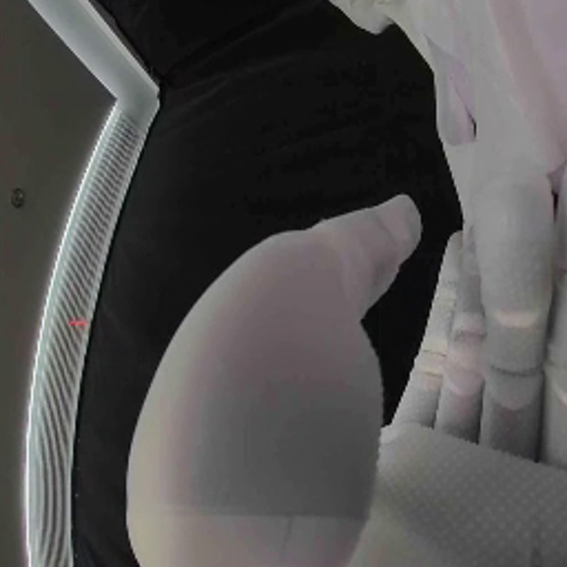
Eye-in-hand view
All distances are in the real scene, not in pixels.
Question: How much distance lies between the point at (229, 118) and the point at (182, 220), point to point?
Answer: 13 inches

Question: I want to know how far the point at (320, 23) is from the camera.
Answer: 37 inches

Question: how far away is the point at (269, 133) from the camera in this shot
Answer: 36 inches

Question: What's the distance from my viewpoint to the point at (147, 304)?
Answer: 40 inches

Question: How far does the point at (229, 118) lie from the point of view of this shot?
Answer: 41 inches

